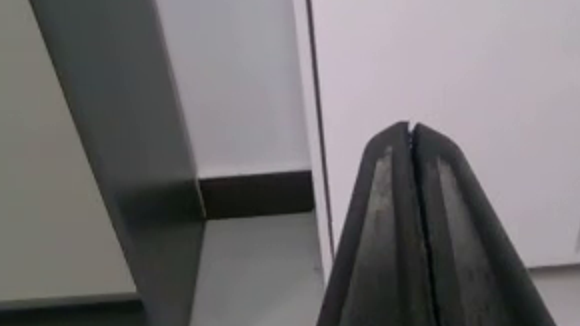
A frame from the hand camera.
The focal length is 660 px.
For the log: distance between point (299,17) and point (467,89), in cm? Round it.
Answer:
16 cm
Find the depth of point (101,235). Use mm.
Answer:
697 mm
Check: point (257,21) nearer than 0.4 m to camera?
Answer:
No
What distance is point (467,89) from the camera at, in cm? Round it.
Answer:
59 cm
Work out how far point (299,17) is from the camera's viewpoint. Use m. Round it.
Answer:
0.55 m
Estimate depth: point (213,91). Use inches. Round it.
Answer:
37 in
